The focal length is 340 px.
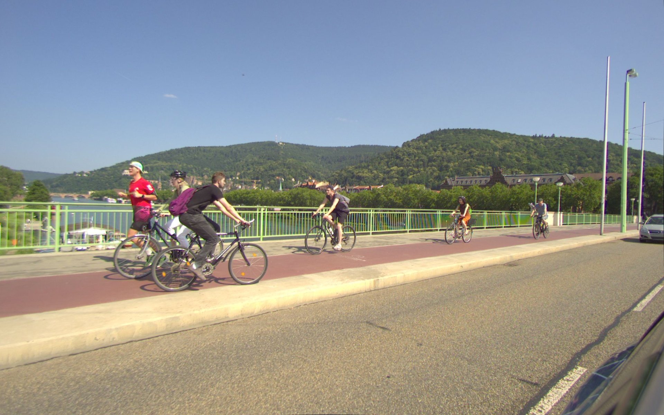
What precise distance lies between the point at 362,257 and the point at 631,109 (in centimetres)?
2597

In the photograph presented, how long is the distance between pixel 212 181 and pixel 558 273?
8.08 meters

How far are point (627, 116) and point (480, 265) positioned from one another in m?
23.3

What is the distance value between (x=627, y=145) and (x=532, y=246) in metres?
18.2

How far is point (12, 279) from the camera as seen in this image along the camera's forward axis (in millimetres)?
5145

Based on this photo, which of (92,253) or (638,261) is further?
(638,261)

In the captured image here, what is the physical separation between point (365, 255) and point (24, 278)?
6.51m

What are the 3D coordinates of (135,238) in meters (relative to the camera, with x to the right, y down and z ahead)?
(-3.05, 0.52, 5.43)

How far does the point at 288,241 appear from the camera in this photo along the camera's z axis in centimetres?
1071

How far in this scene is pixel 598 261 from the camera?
10.0 metres

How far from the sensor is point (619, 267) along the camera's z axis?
914 centimetres

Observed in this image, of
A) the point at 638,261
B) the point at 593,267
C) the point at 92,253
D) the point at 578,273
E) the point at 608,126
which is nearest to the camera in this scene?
the point at 92,253

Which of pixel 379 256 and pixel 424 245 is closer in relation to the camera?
pixel 379 256

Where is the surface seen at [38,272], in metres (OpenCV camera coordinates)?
(-4.71, 1.08, 5.59)

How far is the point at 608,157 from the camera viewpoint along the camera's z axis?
64.0ft

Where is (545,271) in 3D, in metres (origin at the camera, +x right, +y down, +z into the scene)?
(5.29, 1.59, 8.35)

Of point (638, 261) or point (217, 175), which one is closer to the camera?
point (217, 175)

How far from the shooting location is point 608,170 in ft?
63.9

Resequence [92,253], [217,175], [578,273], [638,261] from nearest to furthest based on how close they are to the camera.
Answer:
[217,175], [92,253], [578,273], [638,261]

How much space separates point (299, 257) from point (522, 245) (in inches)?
341

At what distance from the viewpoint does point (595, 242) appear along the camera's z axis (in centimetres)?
1579

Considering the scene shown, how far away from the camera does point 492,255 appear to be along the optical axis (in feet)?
31.6

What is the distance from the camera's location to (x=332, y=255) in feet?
27.6
